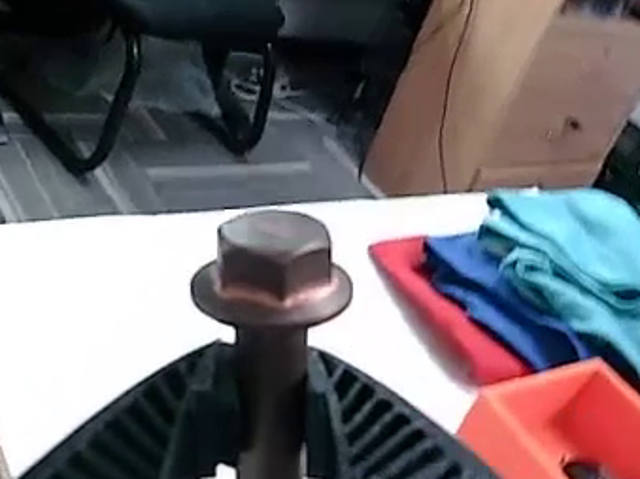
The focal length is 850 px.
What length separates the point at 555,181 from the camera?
2163 millimetres

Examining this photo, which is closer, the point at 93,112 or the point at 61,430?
the point at 61,430

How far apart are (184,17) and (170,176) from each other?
336 millimetres

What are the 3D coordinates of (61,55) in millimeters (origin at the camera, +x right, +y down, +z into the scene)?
(-580, -413, 1900)

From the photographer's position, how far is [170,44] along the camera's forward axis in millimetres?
2316

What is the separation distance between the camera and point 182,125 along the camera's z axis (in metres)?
1.98

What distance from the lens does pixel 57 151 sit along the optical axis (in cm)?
169.7

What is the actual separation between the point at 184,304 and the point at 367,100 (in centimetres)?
193.9

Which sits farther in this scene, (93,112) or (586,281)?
(93,112)

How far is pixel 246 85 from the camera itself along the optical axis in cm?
220.7

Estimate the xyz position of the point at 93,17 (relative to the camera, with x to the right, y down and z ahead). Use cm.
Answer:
(-50.5, -49.5, 188.9)

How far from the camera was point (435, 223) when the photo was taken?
2.163 feet

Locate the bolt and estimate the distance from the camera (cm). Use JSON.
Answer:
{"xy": [272, 278], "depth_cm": 10.9}

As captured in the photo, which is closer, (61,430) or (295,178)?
(61,430)

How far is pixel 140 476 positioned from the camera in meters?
0.10

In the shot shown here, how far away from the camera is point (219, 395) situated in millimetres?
108

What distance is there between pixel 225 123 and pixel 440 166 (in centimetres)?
52.5

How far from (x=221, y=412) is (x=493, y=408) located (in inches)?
13.54
